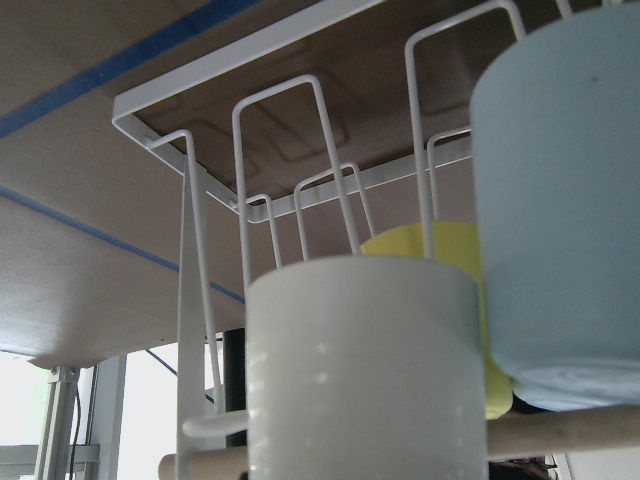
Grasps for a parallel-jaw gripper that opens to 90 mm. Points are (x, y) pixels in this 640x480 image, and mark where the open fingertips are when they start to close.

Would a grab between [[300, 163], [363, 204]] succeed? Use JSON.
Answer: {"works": true}

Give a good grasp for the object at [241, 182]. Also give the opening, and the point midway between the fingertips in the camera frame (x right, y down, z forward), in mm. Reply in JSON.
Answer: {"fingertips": [[293, 156], [361, 210]], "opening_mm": 56, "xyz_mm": [4, -23, 203]}

